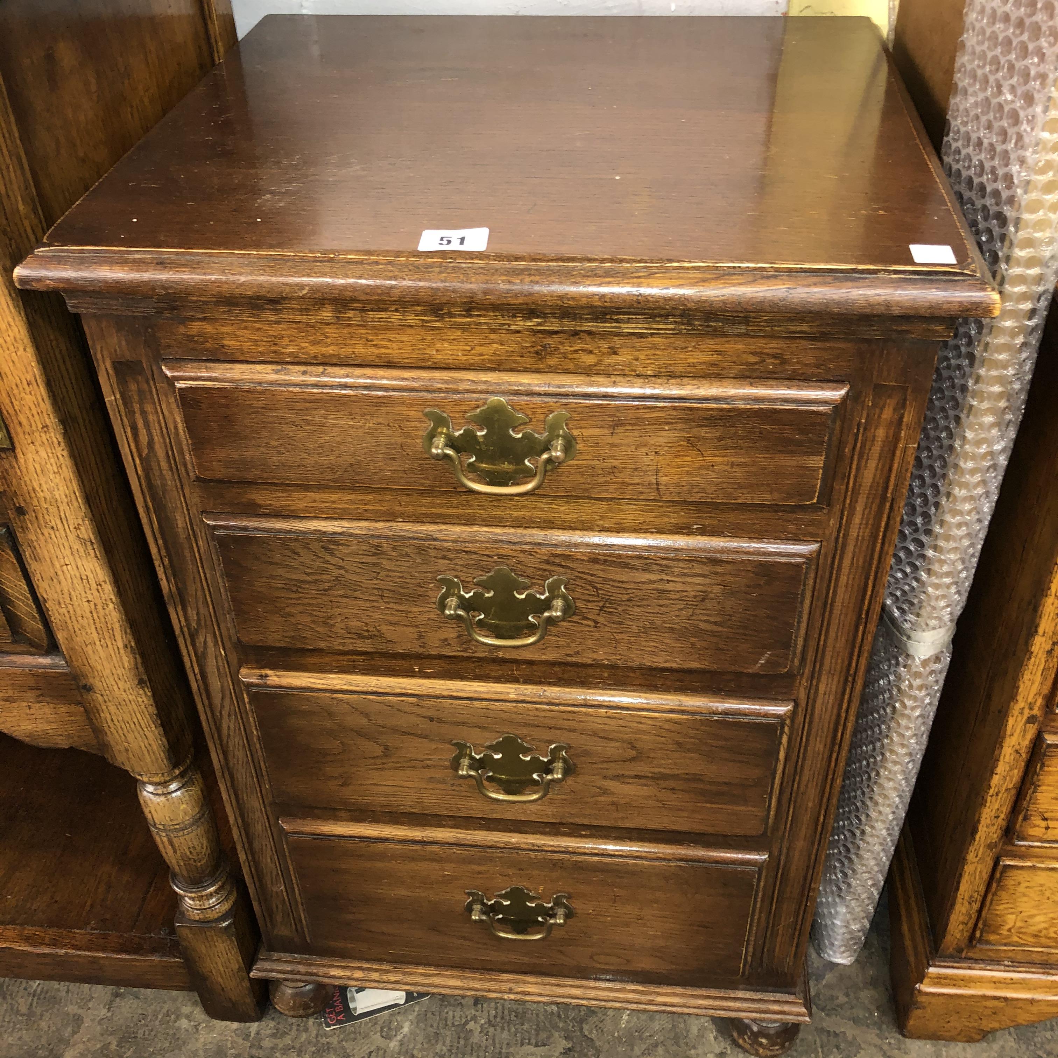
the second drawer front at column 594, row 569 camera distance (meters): 0.951
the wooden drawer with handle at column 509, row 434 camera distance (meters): 0.890
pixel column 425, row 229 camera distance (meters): 0.873
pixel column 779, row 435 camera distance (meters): 0.884
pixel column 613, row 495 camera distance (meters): 0.913
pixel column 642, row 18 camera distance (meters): 1.170
